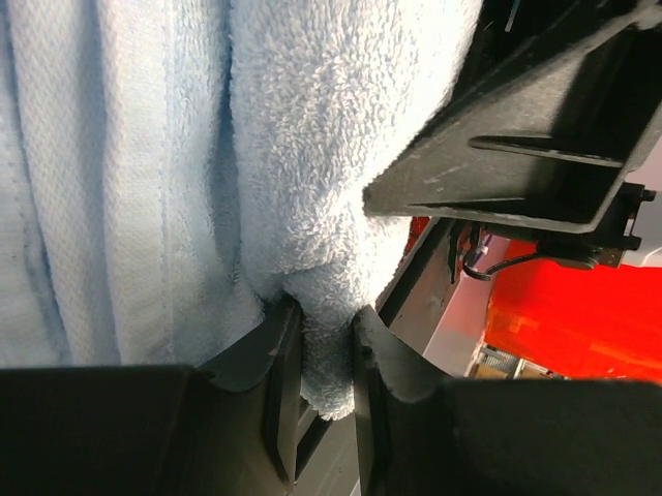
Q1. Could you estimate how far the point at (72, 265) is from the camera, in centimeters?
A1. 9.5 cm

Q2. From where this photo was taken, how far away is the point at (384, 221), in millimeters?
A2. 128 mm

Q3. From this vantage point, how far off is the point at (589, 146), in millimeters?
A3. 125 mm

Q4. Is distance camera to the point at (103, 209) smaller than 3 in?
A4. no

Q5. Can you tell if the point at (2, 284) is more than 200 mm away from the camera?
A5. no

